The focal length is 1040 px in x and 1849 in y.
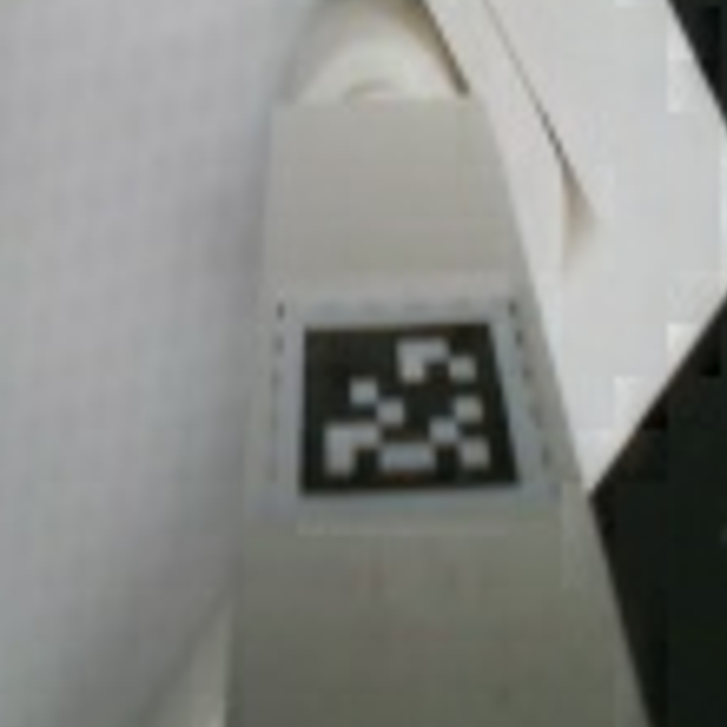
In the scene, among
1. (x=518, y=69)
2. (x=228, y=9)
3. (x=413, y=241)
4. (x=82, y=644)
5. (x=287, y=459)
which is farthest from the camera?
(x=82, y=644)

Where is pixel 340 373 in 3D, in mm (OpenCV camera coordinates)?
(-2, 1, 100)

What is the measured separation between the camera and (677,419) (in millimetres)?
208

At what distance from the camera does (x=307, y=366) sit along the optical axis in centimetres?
10.1

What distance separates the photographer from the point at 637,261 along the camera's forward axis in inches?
6.72

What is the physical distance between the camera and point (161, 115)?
0.190 meters

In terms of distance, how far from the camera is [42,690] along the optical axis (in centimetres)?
21.3

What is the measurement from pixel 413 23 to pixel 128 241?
0.199 feet

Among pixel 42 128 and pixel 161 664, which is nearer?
pixel 42 128

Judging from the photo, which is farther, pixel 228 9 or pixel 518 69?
pixel 228 9

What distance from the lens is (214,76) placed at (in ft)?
0.620

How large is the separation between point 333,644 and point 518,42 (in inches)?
3.78

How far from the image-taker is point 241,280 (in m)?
0.197

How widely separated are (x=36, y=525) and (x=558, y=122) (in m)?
0.111

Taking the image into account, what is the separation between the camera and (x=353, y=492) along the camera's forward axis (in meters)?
0.090

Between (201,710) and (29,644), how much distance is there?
0.132ft

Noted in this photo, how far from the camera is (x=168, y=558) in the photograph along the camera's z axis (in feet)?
0.683

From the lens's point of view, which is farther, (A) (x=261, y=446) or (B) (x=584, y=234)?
(B) (x=584, y=234)

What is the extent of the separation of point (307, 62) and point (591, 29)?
1.87 inches

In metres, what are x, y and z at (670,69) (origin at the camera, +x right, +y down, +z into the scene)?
(0.049, -0.026, 0.164)

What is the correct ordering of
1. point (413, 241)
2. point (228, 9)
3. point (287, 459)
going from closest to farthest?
point (287, 459) → point (413, 241) → point (228, 9)

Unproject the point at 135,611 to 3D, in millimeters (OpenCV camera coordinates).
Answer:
(-46, 28, 210)

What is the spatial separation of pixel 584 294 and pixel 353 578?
0.318ft
